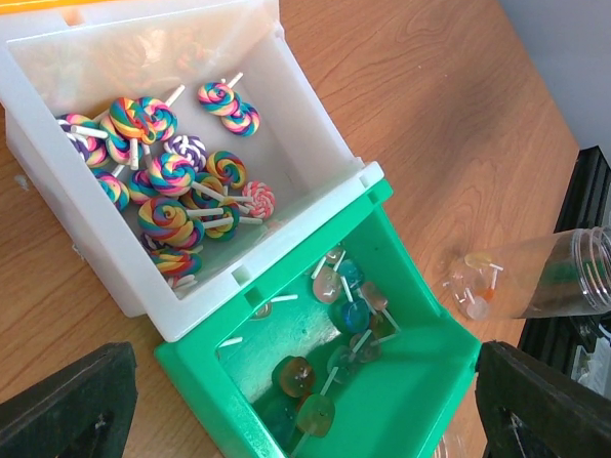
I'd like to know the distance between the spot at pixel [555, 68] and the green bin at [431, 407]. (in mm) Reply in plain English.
Going straight from the spot at pixel [555, 68] to the green bin at [431, 407] covers 692 mm.

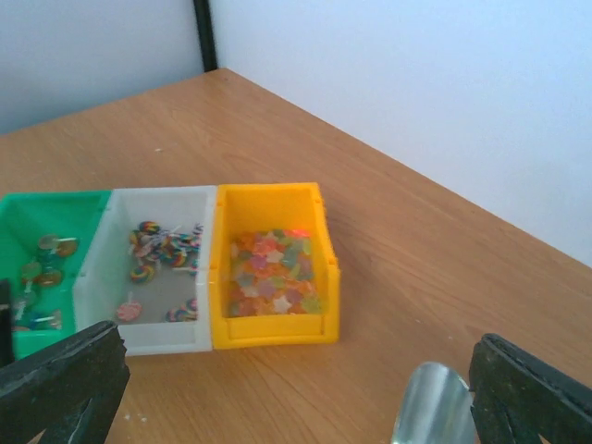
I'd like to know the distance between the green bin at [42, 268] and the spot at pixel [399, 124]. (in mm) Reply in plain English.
Going straight from the green bin at [42, 268] to the spot at pixel [399, 124] covers 527 mm.

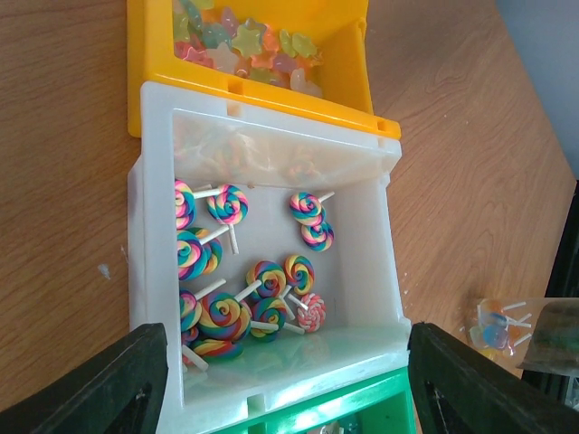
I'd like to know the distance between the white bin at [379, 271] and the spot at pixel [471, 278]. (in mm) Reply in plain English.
Going straight from the white bin at [379, 271] to the spot at pixel [471, 278] covers 187 mm.

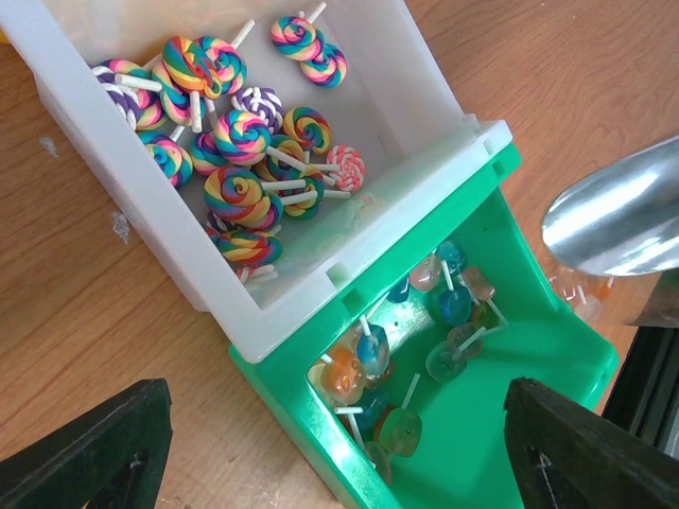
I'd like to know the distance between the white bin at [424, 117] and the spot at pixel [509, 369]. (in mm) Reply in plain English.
Going straight from the white bin at [424, 117] to the spot at pixel [509, 369] covers 142 mm.

